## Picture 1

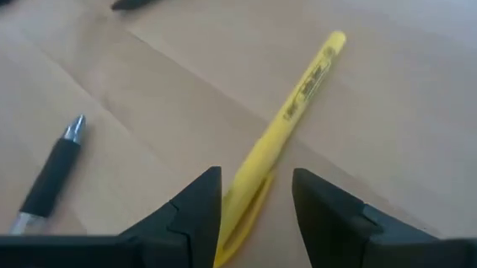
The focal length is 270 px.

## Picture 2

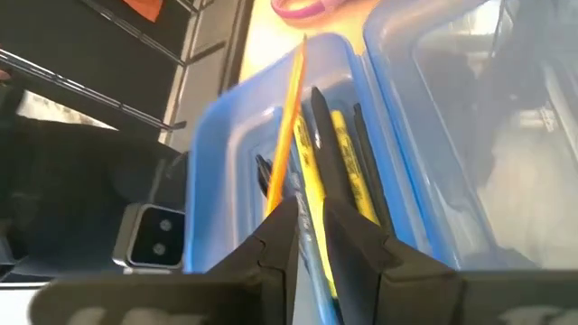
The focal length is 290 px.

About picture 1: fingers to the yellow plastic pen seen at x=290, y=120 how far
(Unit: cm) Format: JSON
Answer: {"answer_cm": 3.6}
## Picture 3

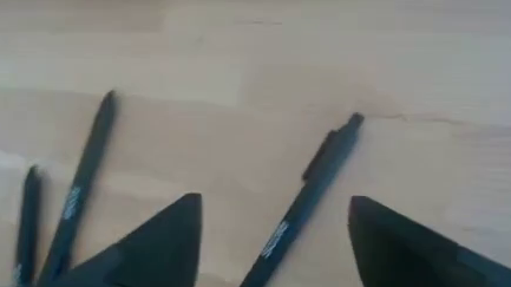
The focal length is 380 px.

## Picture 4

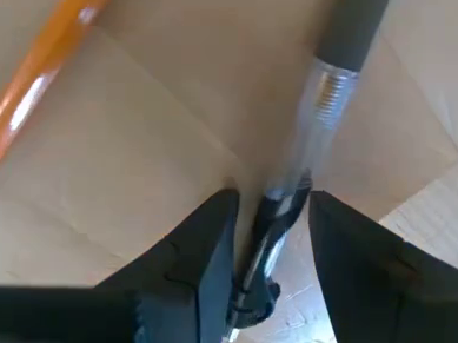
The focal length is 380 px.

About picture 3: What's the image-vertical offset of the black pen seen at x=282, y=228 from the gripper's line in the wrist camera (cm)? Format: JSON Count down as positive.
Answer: {"down_cm": 4.6}
